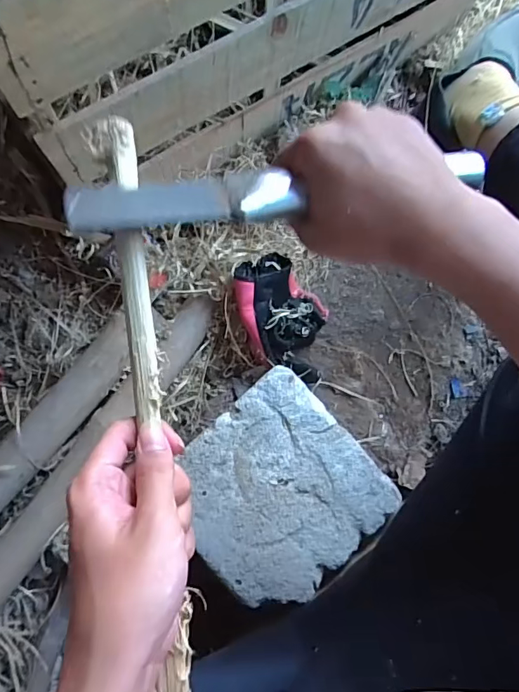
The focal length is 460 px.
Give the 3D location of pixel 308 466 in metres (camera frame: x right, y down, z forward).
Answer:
(0.050, 0.125, 0.474)

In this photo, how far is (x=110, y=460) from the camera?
0.844 ft

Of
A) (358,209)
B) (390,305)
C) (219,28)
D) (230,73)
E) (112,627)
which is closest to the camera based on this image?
(112,627)

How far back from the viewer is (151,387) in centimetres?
26.9

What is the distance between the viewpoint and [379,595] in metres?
0.37

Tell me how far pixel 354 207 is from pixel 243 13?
24.8cm

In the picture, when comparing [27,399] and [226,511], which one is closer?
[226,511]

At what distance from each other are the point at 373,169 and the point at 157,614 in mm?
251

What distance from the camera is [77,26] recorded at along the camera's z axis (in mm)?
309

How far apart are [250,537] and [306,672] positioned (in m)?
0.14

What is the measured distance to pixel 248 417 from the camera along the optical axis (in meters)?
0.48

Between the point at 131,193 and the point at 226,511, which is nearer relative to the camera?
the point at 131,193

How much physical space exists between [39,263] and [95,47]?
13.18 inches

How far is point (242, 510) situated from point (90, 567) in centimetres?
25.4

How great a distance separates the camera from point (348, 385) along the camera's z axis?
1.924 ft

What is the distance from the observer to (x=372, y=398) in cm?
58.8

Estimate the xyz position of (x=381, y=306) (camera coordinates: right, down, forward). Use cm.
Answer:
(16.1, -5.2, 60.7)

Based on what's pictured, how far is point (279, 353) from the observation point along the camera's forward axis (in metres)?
0.55

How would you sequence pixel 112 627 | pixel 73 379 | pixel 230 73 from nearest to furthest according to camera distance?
1. pixel 112 627
2. pixel 230 73
3. pixel 73 379

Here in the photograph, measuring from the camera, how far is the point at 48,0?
283 mm

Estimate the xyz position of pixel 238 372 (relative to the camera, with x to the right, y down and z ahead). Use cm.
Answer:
(-2.6, 3.4, 57.3)

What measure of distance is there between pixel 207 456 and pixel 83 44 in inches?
14.21

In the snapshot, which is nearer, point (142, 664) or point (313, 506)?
point (142, 664)
